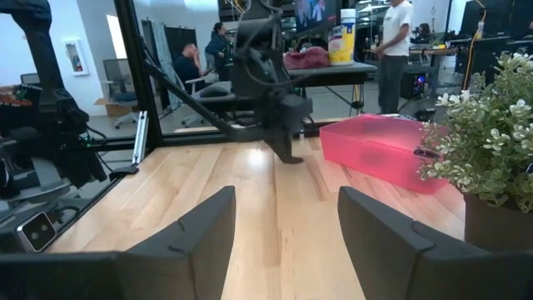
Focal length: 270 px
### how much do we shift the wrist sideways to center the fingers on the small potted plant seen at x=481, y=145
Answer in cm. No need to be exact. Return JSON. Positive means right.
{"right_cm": 19}

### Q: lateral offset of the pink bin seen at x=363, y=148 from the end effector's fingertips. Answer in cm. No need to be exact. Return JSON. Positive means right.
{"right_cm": 18}

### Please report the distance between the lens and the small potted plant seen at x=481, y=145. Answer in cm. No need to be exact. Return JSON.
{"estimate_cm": 24}

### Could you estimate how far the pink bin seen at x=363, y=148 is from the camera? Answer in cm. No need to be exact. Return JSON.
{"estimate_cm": 51}

